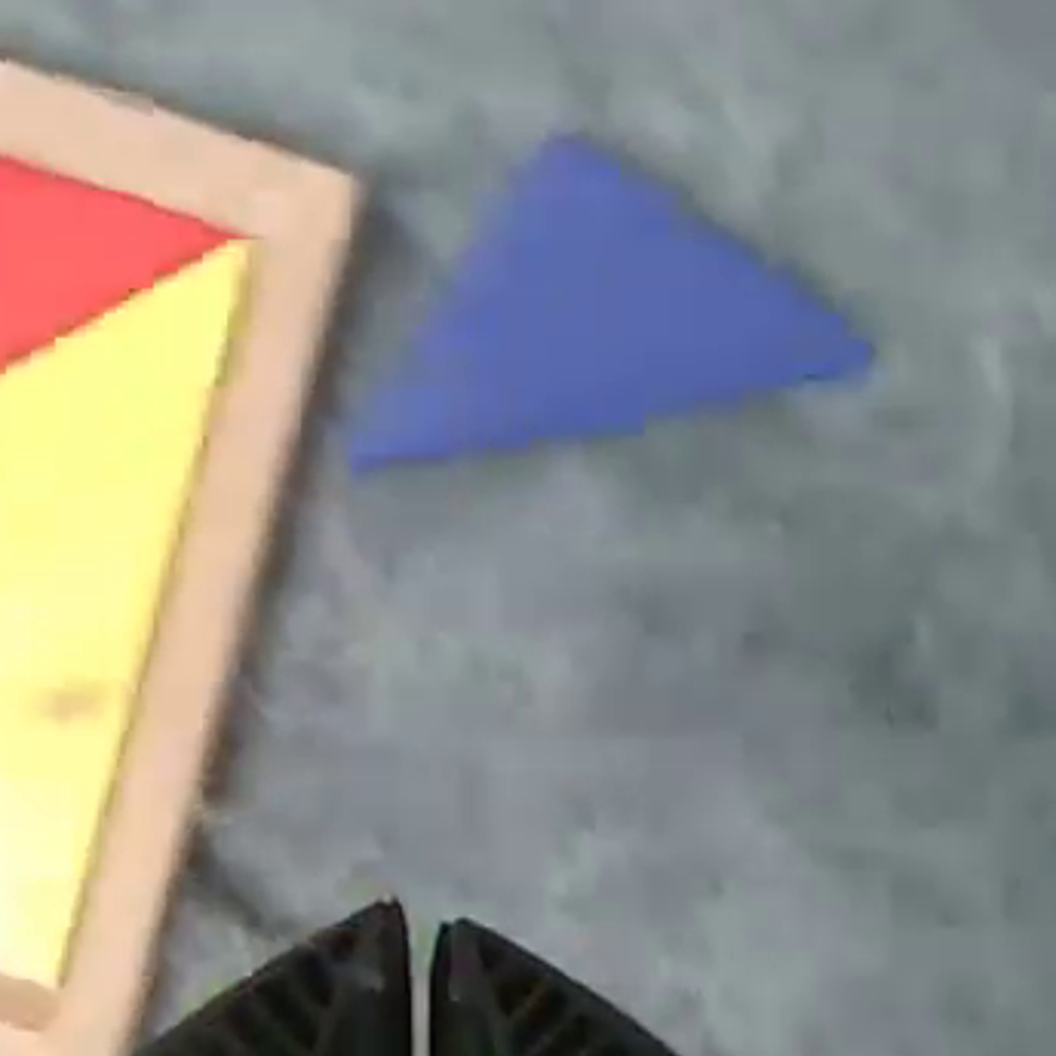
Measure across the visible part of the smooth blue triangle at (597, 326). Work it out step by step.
Real size ≈ 3.5 cm
Edge pixels: (569, 135), (614, 432)
Apparent size = √((614 − 569)² + (432 − 135)²) = 300 px
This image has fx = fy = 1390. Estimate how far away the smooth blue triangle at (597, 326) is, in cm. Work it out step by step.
Depth = focal length × real size / apparent size = 1390 × 3.5 / 300 = 16.2 cm
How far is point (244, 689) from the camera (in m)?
0.182
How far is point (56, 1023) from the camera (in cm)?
17.9
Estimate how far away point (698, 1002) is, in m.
0.188
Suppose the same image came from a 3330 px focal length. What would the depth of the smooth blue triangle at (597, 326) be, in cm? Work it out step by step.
Depth = focal length × real size / apparent size = 3330 × 3.5 / 300 = 38.9 cm
